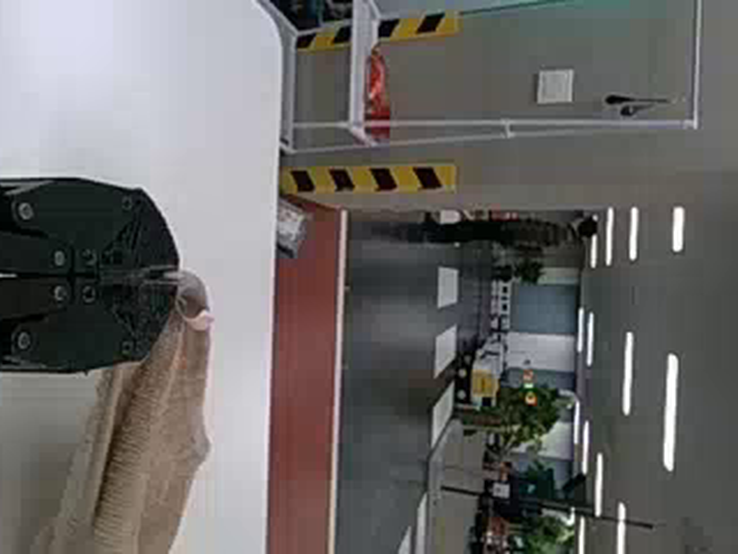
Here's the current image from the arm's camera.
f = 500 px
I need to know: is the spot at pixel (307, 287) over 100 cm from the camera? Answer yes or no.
Yes
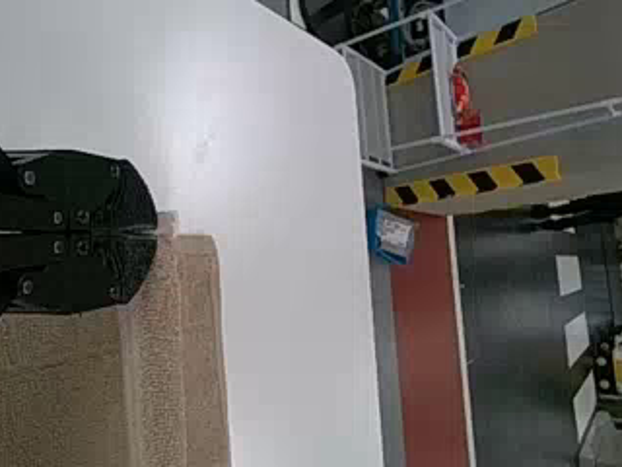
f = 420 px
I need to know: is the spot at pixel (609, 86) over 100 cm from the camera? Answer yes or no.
Yes
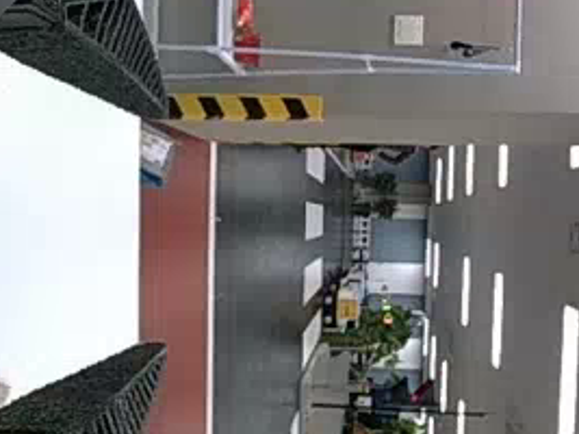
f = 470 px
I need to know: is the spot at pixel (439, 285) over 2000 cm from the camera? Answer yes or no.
No
